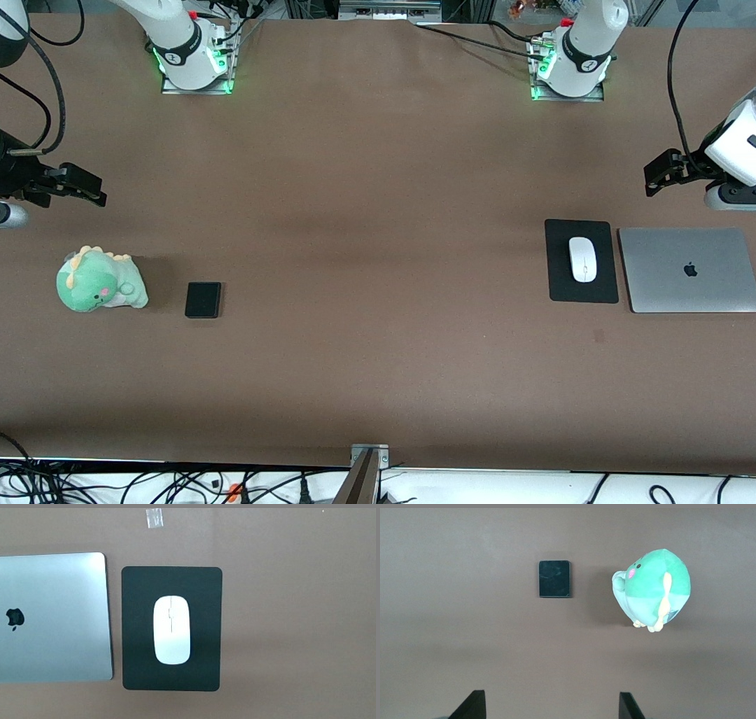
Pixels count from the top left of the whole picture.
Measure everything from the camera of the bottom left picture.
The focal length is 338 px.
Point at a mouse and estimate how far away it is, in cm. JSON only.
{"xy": [174, 628], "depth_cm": 53.0}
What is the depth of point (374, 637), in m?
0.55
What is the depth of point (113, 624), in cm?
55.6
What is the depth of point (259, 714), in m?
0.57
